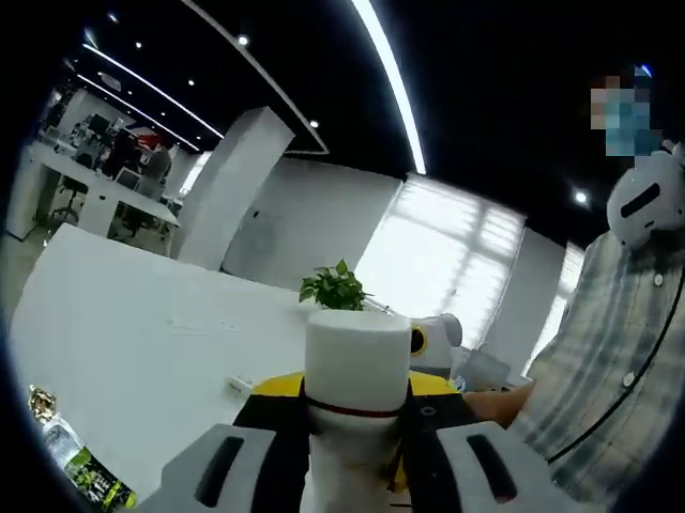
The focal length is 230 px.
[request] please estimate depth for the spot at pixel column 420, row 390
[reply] Roughly 8.4cm.
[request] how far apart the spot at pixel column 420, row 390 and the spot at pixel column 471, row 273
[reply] Close to 260.0cm.
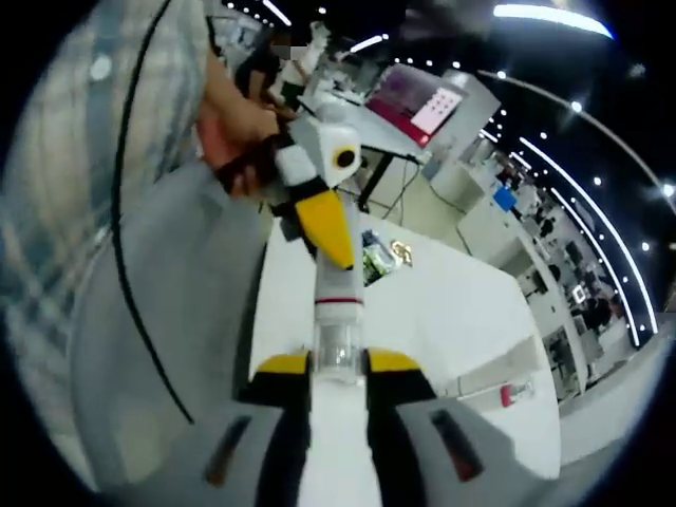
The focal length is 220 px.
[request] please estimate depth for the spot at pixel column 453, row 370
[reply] Roughly 35.2cm.
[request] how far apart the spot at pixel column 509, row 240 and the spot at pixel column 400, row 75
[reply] Close to 232.1cm.
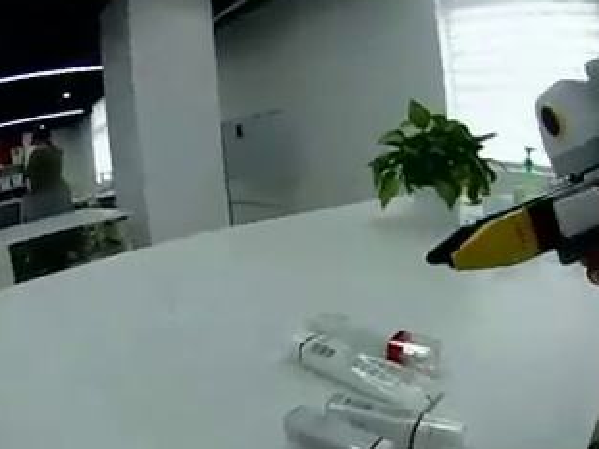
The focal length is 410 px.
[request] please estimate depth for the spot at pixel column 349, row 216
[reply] Roughly 143.0cm.
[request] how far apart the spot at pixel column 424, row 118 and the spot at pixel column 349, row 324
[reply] Close to 94.1cm.
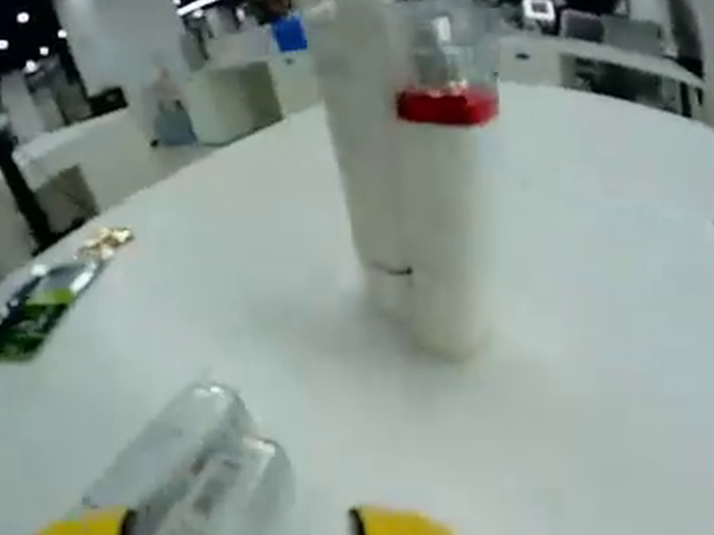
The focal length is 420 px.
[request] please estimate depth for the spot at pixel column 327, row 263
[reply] Roughly 30.1cm.
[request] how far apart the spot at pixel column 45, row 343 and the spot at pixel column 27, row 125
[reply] Close to 515.7cm.
